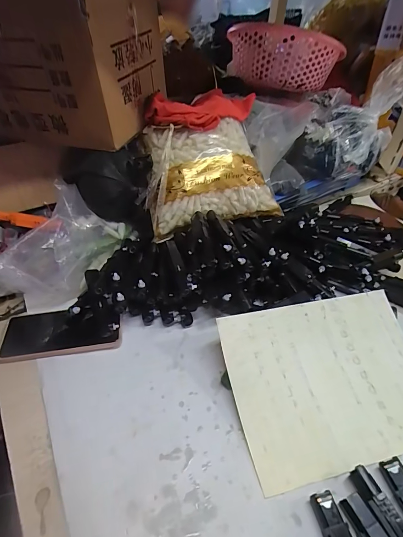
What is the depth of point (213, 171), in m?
0.518
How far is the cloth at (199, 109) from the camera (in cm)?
60.2
